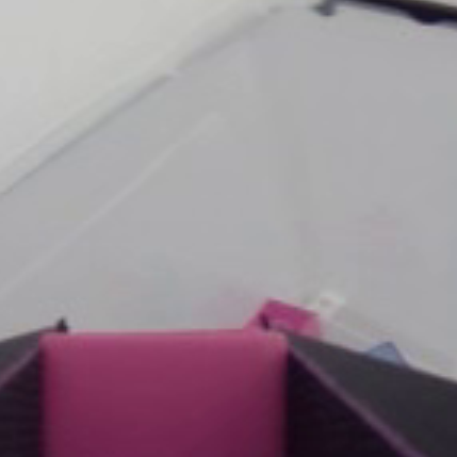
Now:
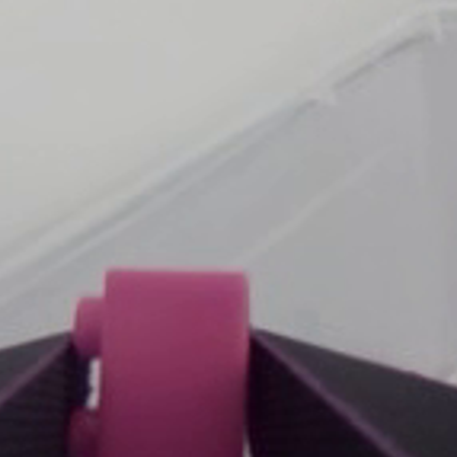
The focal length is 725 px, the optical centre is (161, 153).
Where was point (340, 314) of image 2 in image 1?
[208, 254]
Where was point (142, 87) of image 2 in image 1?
[21, 68]
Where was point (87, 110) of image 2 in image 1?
out of view
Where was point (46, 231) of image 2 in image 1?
out of view
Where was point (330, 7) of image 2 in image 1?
out of view
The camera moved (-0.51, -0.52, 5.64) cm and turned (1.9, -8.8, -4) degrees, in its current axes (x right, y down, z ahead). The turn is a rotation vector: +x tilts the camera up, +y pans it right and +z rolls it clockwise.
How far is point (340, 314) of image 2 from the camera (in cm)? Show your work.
Match in image 1: (208, 254)
Lens distortion: too large to triangulate
Estimated depth ≈ 37.5 cm
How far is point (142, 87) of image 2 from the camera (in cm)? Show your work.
Match in image 1: (21, 68)
Lens distortion: small
Without the rotation = (21, 68) rotated by (-1.9, 8.8, 4) degrees = (140, 88)
Disparity in x = 140 − 142 = -2 px, too small to triangulate
Estimated depth ≈ 49.7 cm
